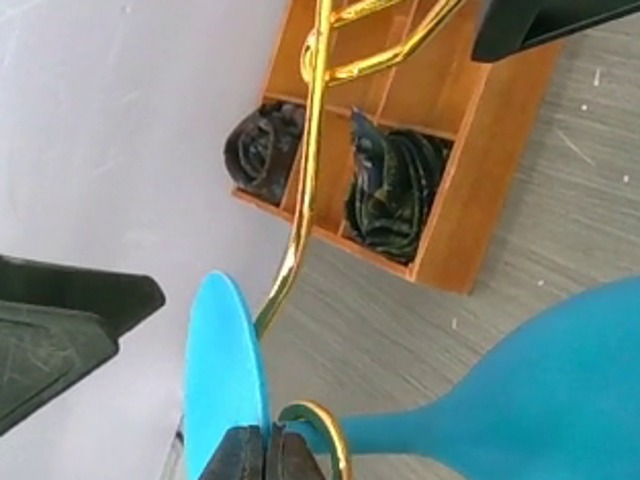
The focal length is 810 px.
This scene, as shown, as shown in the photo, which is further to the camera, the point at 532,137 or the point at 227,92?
the point at 227,92

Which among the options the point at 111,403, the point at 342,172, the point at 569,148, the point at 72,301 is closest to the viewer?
the point at 72,301

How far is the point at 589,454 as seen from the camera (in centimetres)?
16.3

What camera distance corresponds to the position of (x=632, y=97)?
1.483ft

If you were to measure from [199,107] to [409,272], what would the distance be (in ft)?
0.941

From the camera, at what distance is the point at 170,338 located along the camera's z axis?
754 millimetres

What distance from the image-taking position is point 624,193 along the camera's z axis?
0.442 meters

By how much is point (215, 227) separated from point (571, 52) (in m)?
0.356

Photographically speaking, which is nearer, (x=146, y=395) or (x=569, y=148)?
(x=569, y=148)

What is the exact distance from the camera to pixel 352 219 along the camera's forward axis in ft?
1.749

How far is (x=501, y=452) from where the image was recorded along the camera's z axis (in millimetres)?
167

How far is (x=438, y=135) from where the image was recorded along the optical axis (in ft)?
1.640

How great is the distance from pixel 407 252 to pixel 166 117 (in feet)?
0.909

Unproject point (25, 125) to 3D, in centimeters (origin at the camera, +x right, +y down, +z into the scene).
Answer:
(-22.9, -8.8, 62.9)

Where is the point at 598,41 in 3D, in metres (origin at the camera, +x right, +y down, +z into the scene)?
(0.157, -0.111, 0.481)

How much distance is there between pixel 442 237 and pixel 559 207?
6.8cm

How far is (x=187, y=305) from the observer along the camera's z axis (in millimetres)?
749

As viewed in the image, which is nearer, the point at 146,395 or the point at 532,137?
the point at 532,137

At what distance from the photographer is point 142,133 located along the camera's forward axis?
0.677 metres

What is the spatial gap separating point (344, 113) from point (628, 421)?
0.450 m

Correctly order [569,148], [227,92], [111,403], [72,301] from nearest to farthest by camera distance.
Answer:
1. [72,301]
2. [569,148]
3. [227,92]
4. [111,403]

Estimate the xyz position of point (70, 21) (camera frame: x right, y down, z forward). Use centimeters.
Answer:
(-18.9, -16.4, 62.2)

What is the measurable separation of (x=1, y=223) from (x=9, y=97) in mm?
101
